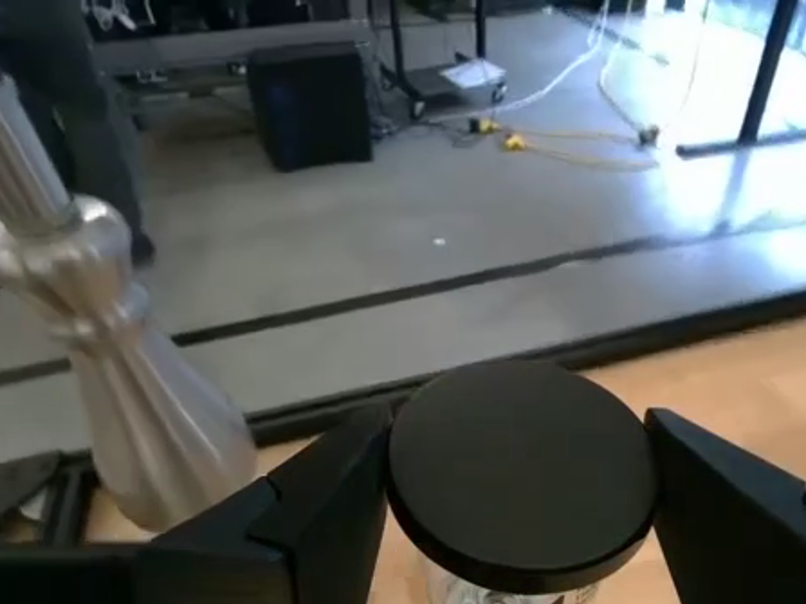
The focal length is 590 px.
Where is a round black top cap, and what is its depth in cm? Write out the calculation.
Position in the image: (520, 489)
Endpoints: (390, 473), (655, 482)
Size in the image = √((655 - 390)² + (482 - 473)²) = 265 px
Actual size ≈ 4.2 cm
Distance from the camera = focal length · actual size / size in the image = 590 · 4.2 / 265 = 9.4 cm
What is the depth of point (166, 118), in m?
3.31
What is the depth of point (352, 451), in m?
0.08
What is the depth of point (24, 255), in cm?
17.2
